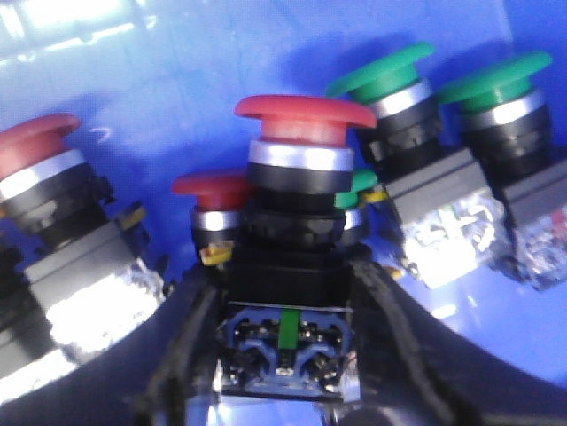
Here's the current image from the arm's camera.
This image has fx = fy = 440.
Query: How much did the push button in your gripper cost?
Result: Can't tell from the photo.
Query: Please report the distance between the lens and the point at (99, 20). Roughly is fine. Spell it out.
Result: fifteen centimetres
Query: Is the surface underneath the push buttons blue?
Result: Yes, the surface under them is blue.
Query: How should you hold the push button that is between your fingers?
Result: Firmly, by its body, without pressing the cap.
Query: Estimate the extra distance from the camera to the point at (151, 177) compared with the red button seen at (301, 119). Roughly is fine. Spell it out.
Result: five centimetres
